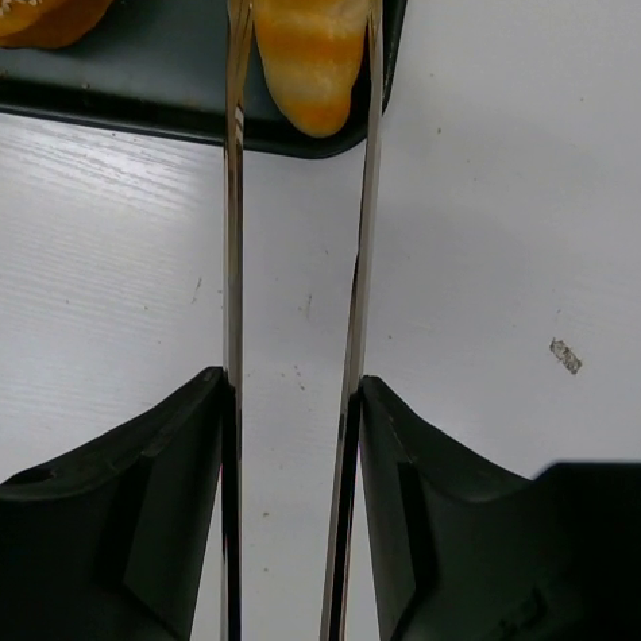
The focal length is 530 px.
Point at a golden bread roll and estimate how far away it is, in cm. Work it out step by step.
Pixel: (309, 34)
Edge pixels: (263, 65), (359, 65)
Size in the image = 359 - 263 = 96 px
Physical size ~ 4.1 cm
Depth = focal length * physical size / size in the image = 530 * 4.1 / 96 = 22.6 cm
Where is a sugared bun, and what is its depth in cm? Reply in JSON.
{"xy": [49, 20], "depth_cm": 20.6}
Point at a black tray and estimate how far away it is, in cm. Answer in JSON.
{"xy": [145, 74], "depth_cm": 26.1}
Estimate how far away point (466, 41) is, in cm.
27.4
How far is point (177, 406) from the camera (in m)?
0.11
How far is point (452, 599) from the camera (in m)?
0.06
